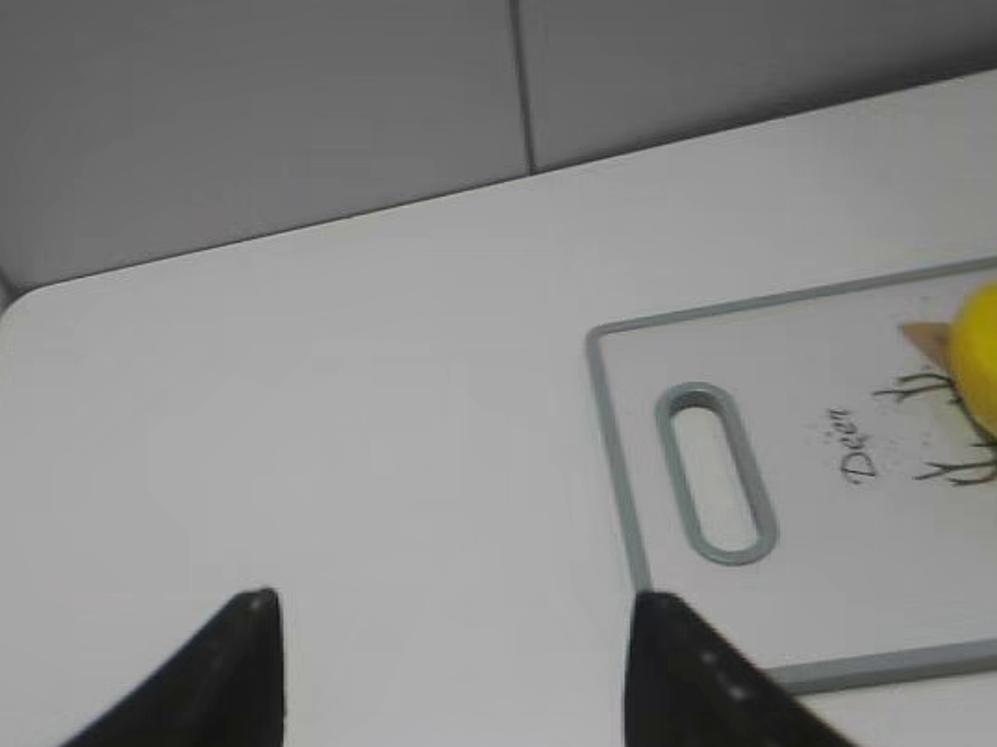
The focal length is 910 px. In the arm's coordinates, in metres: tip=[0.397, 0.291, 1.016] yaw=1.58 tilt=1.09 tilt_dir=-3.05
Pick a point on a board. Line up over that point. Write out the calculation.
Board: at (801, 558)
Going straight down, the gripper lands: below the picture
Error right in the picture ~ 0.122 m
Error up in the picture ~ 0.170 m
Picture right, in the arm's axes = (cos(yaw), sin(yaw)) = (cos(1.58), sin(1.58)) = (-0.009, 1.000)
Picture up, in the arm's axes = (-sin(yaw), cos(yaw)) = (-1.000, -0.009)
Move = error right * picture right + error up * picture up = 0.122 * (-0.009, 1.000) + 0.170 * (-1.000, -0.009) = (-0.171, 0.120) m
New position = tip + move = (0.397, 0.291) + (-0.171, 0.120) = (0.226, 0.411) m
Length of the move = sqrt((-0.171)**2 + 0.120**2) = 0.209 m
Lined up already (within 0.02 m)? 0.209 >= 0.02, so no
